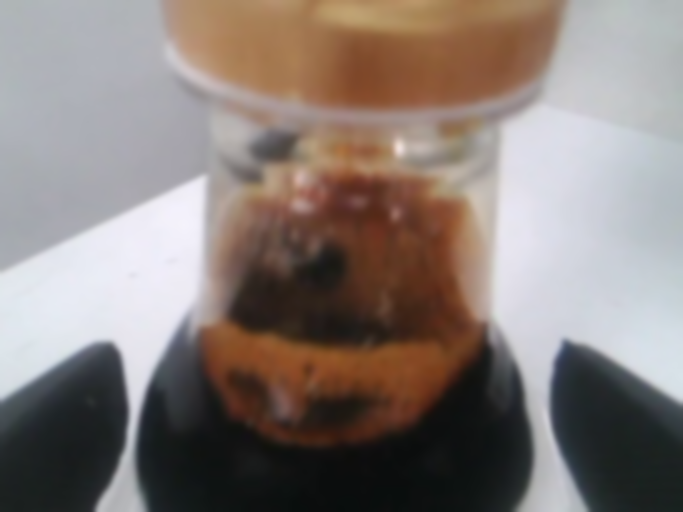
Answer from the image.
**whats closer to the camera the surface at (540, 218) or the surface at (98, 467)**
the surface at (98, 467)

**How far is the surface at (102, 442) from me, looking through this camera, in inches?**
around 4.3 in

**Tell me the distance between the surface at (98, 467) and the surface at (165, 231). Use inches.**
around 12.4 in

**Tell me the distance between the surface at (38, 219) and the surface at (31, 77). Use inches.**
around 3.8 in

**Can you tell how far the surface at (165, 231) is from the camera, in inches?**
around 16.0 in

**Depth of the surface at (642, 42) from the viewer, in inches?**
around 29.2 in

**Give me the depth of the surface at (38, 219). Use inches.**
around 15.3 in

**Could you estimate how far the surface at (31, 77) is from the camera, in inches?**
around 13.7 in

